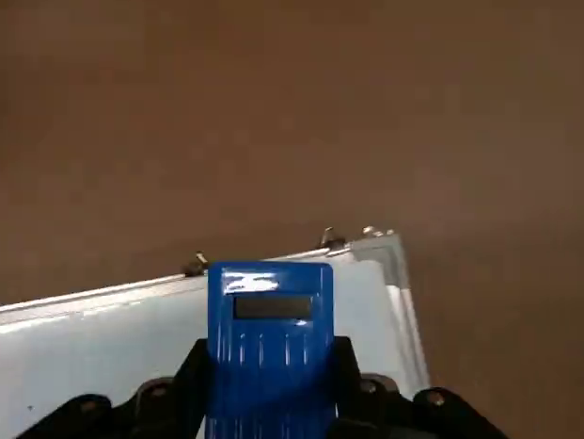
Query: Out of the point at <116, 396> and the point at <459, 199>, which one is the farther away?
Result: the point at <459, 199>
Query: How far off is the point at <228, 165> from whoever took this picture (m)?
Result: 0.325 metres
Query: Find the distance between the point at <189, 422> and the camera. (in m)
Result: 0.113 metres
